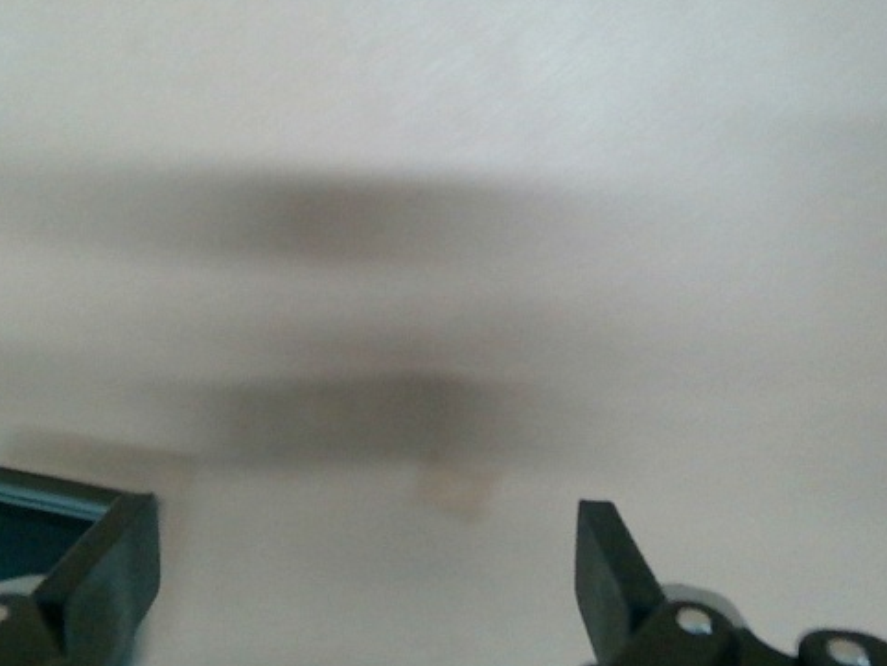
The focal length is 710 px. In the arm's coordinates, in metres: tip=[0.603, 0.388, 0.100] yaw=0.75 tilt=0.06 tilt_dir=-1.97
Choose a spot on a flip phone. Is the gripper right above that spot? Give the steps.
Flip phone: pixel (13, 534)
Spot straight below the gripper: (405, 374)
Gap right in the picture ≈ -0.150 m
Gap up in the picture ≈ -0.061 m
Picture right, in the arm's axes = (cos(yaw), sin(yaw)) = (cos(0.75), sin(0.75)) = (0.732, 0.682)
Picture up, in the arm's axes = (-sin(yaw), cos(yaw)) = (-0.682, 0.732)
Move = gap right · picture right + gap up · picture up = -0.150 · (0.732, 0.682) + (-0.061) · (-0.682, 0.732) = (-0.068, -0.147) m
New position = tip + move = (0.603, 0.388) + (-0.068, -0.147) = (0.535, 0.241) m
Length of the move = √((-0.068)² + (-0.147)²) = 0.162 m
Lined up (within 0.02 m)? 0.162 ≥ 0.02, so no
